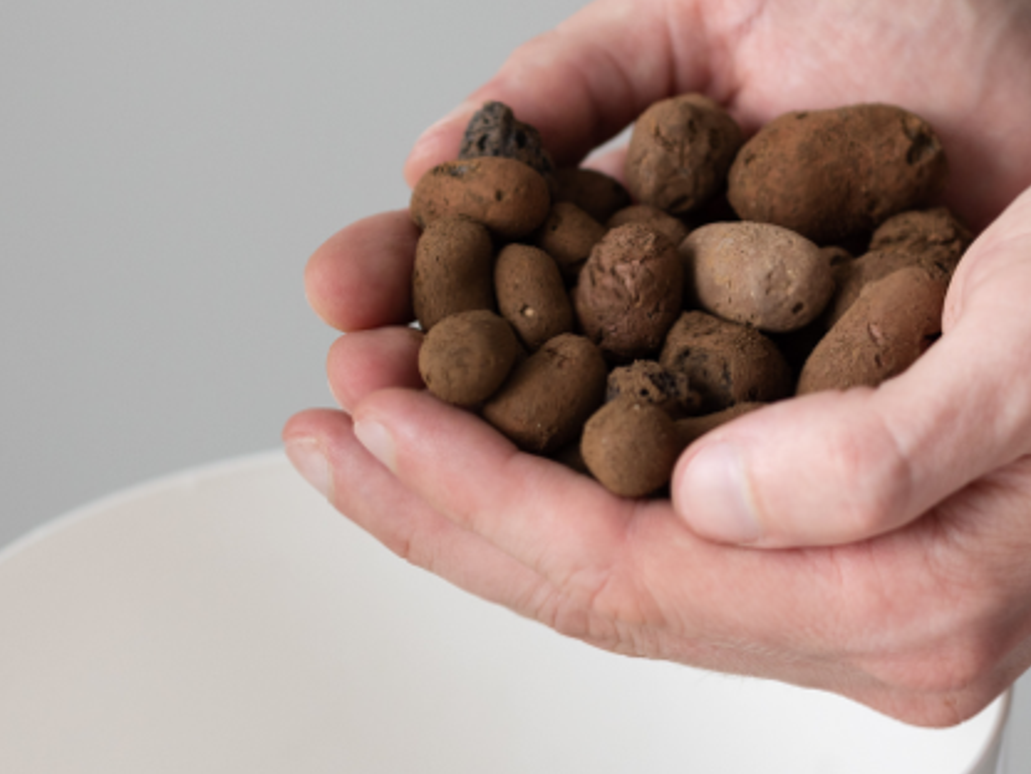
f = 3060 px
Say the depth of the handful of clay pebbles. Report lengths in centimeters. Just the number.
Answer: 45.6
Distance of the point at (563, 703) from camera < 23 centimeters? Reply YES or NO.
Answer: NO
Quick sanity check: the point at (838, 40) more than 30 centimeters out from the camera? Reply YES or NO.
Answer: YES
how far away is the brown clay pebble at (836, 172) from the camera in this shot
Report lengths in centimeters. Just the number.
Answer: 45.8
